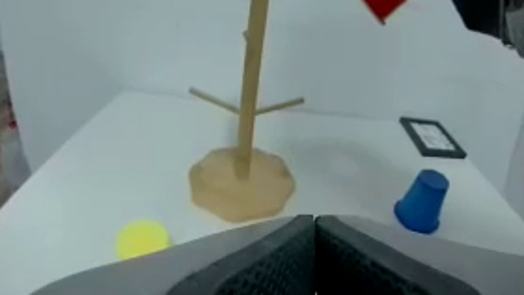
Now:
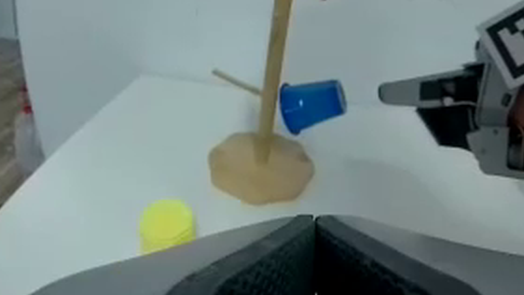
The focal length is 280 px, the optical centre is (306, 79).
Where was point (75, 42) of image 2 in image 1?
[57, 57]
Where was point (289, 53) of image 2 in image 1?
[264, 70]
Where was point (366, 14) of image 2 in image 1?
[346, 27]
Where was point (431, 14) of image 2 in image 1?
[411, 26]
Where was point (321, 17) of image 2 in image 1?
[296, 35]
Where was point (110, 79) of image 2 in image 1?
[93, 95]
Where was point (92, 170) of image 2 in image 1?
[72, 189]
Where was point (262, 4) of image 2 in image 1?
[242, 20]
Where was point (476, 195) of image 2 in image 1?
[458, 205]
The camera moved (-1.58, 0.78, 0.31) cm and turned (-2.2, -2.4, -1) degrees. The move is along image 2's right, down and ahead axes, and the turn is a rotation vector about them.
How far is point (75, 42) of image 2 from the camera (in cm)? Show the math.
Match in image 1: (57, 57)
Lens distortion: too large to triangulate
Estimated depth ≈ 59.0 cm
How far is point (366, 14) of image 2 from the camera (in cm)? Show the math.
Match in image 1: (346, 27)
Lens distortion: small
With the camera's turn undone = (346, 27) rotated by (2.2, 2.4, 1) degrees = (359, 16)
Disparity in x = 359 − 366 = -7 px, too small to triangulate
Estimated depth ≈ 60.1 cm
